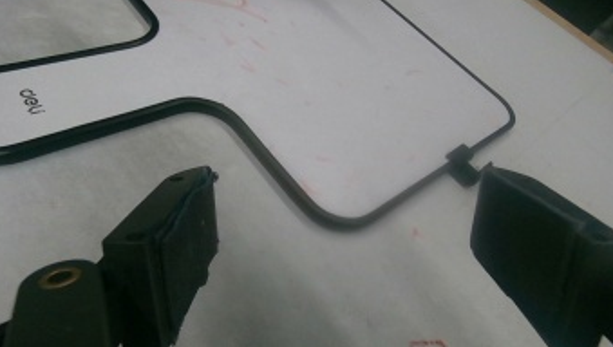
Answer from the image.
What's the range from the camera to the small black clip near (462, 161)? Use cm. Depth: 18.6 cm.
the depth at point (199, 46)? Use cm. Roughly 18.4 cm.
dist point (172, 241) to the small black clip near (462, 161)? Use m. Estimated: 0.152 m.
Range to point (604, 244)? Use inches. About 2.6 in.
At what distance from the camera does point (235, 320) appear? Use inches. About 4.6 in from the camera.
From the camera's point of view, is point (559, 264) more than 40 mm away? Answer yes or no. yes
